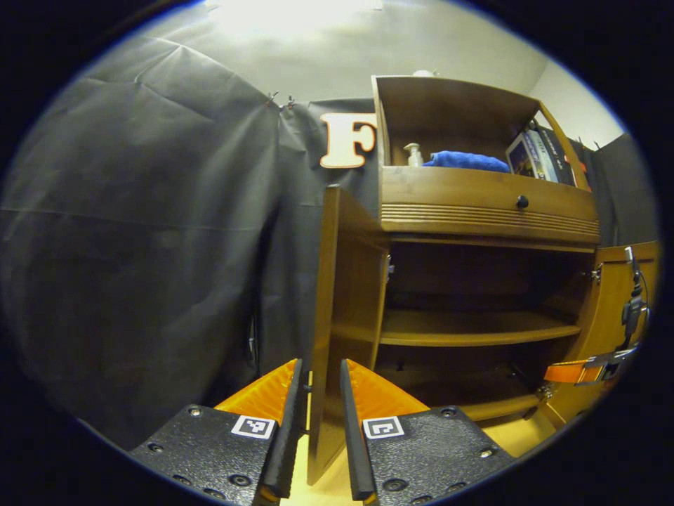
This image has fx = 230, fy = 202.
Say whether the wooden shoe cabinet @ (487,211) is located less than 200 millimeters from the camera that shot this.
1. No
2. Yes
1.
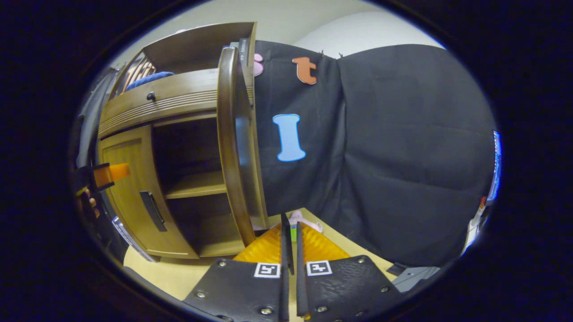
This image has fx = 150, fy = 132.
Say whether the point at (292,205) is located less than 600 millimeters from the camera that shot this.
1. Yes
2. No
2.
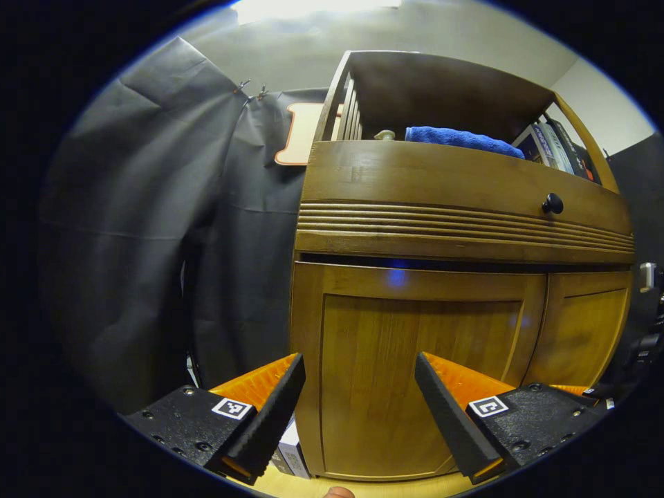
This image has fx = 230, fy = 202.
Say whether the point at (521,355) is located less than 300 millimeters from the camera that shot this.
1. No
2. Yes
2.
